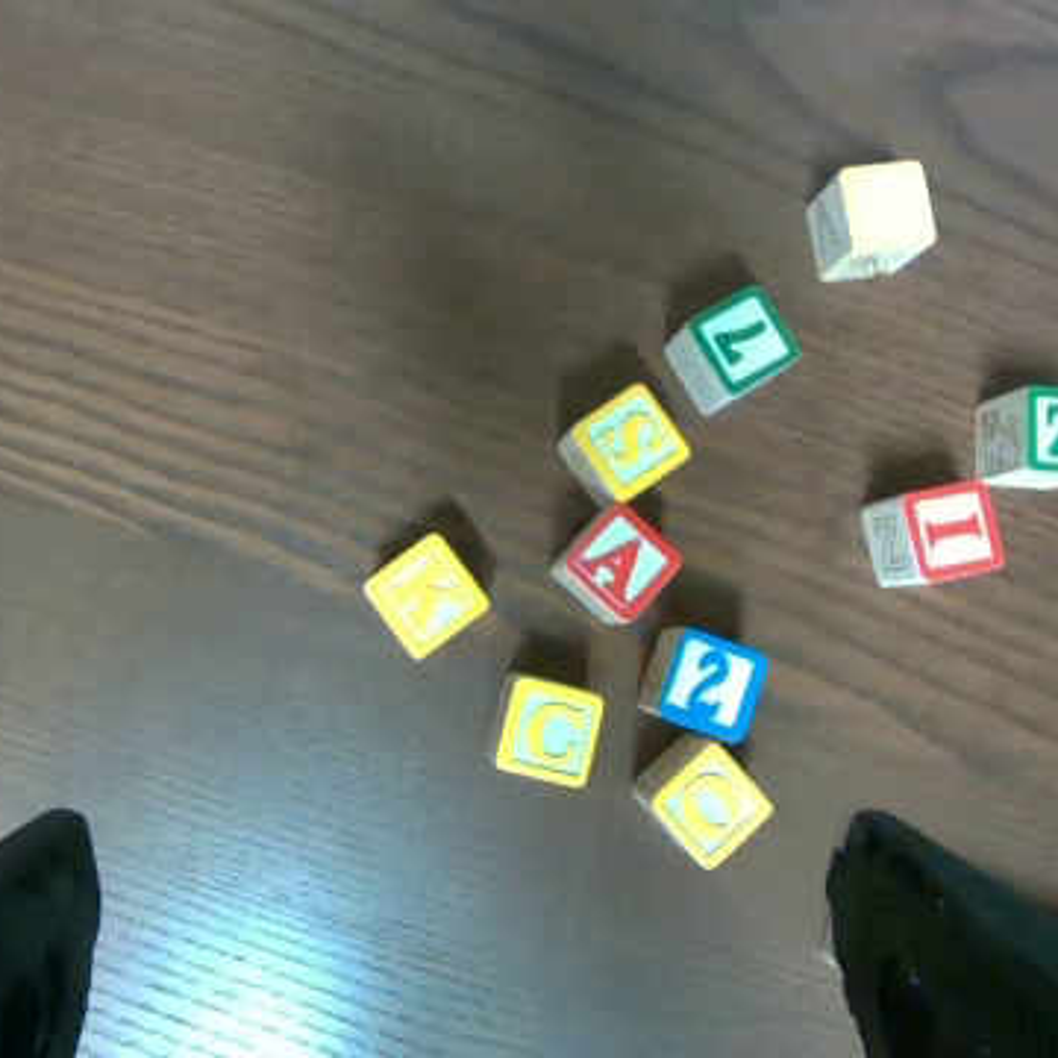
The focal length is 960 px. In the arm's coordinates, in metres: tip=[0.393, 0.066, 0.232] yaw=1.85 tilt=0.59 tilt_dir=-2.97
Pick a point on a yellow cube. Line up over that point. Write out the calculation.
Yellow cube: at (427, 598)
Going straight down, the gripper lands at: (403, 717)
Offset right in the picture ≈ 0.006 m
Offset up in the picture ≈ 0.040 m
Picture right, in the arm's axes = (cos(yaw), sin(yaw)) = (cos(1.85), sin(1.85)) = (-0.276, 0.961)
Picture up, in the arm's axes = (-sin(yaw), cos(yaw)) = (-0.961, -0.276)
Move = offset right × picture right + offset up × picture up = 0.006 × (-0.276, 0.961) + 0.040 × (-0.961, -0.276) = (-0.040, -0.005) m
Goal = tip + move = (0.393, 0.066) + (-0.040, -0.005) = (0.353, 0.061) m
Length of the move = √((-0.040)² + (-0.005)²) = 0.040 m
Lined up before moving (within 0.02 m)? 0.040 ≥ 0.02, so no
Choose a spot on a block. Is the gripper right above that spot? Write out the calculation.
Block: at (871, 210)
Going straight down, the gripper lands at: (403, 717)
Offset right in the picture ≈ 0.157 m
Offset up in the picture ≈ 0.174 m
Picture right, in the arm's axes = (cos(yaw), sin(yaw)) = (cos(1.85), sin(1.85)) = (-0.276, 0.961)
Picture up, in the arm's axes = (-sin(yaw), cos(yaw)) = (-0.961, -0.276)
Move = offset right × picture right + offset up × picture up = 0.157 × (-0.276, 0.961) + 0.174 × (-0.961, -0.276) = (-0.211, 0.103) m
Goal = tip + move = (0.393, 0.066) + (-0.211, 0.103) = (0.182, 0.169) m
Length of the move = √((-0.211)² + 0.103²) = 0.235 m
Lined up (within 0.02 m)? 0.235 ≥ 0.02, so no
